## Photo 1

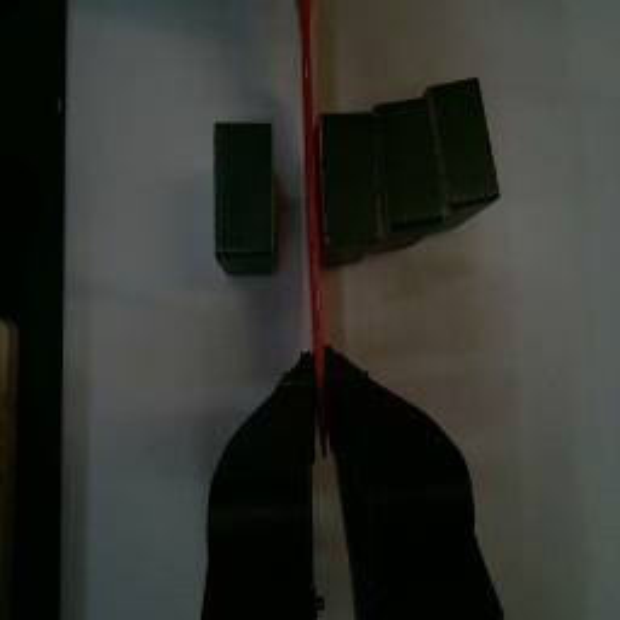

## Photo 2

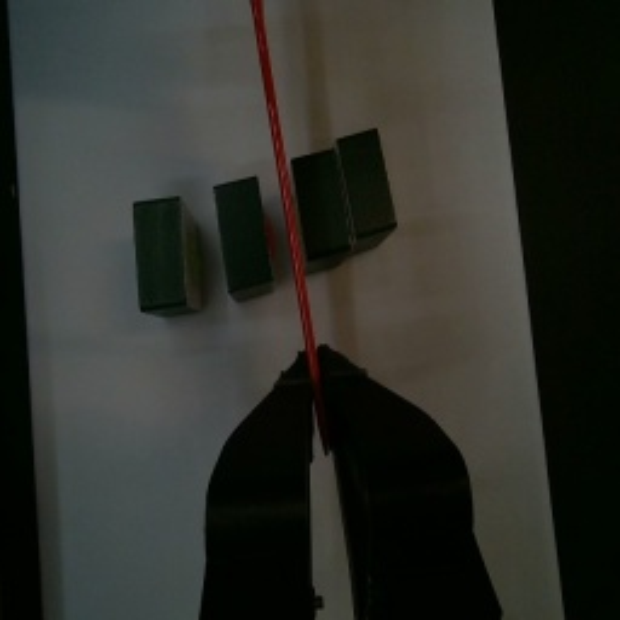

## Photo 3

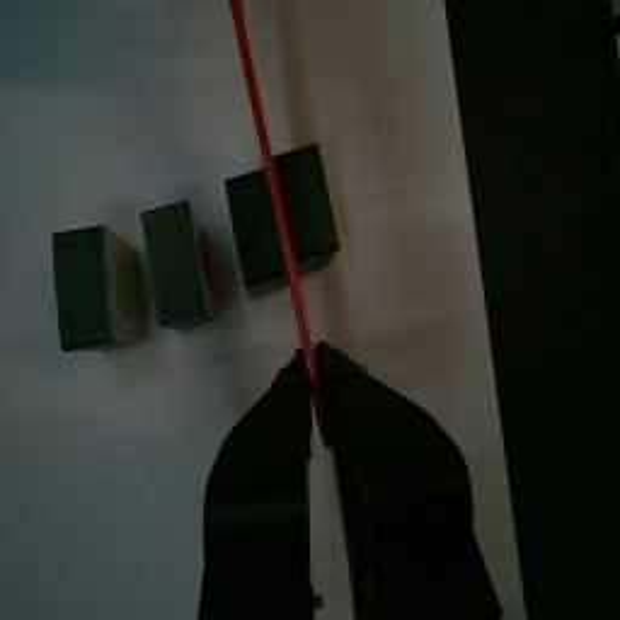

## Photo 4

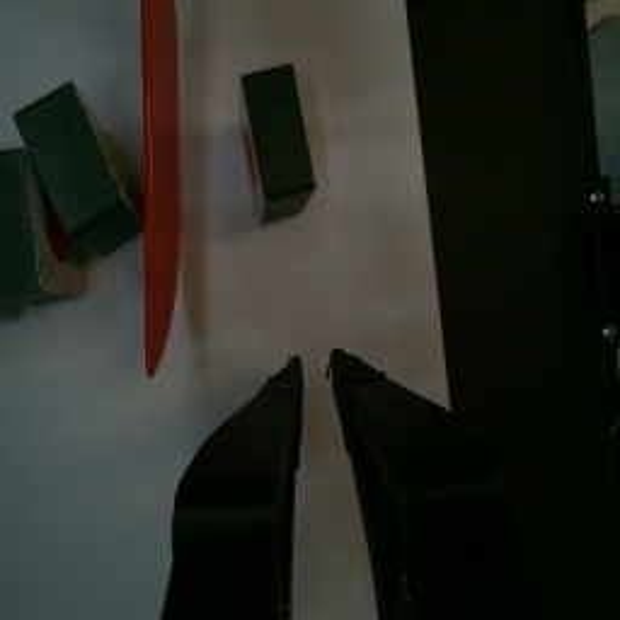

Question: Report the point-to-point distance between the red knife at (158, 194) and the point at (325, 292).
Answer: 7.4 centimetres

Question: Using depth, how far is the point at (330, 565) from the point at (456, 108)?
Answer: 16.7 centimetres

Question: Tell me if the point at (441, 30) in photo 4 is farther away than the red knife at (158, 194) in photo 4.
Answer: yes

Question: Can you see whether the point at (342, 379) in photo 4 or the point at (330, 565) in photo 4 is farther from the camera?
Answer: the point at (330, 565) in photo 4

